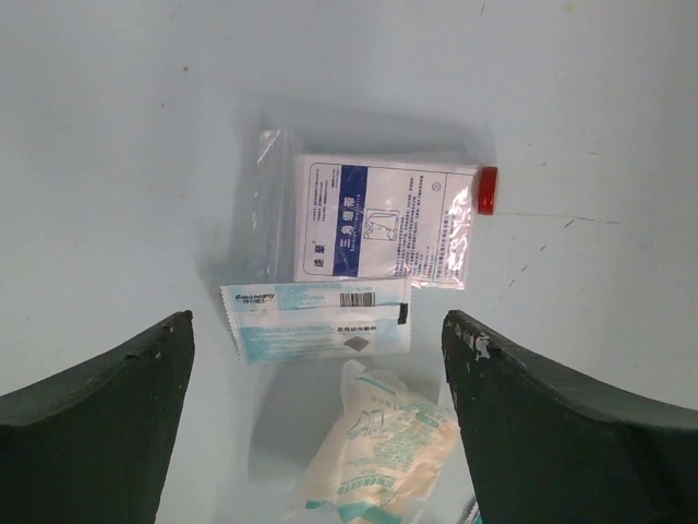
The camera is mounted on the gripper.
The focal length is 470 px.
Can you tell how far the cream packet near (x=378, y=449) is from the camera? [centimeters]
I'd estimate 27.2 cm.
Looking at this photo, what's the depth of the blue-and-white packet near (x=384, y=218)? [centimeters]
24.5 cm.
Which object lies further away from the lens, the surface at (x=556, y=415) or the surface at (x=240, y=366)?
That's the surface at (x=240, y=366).
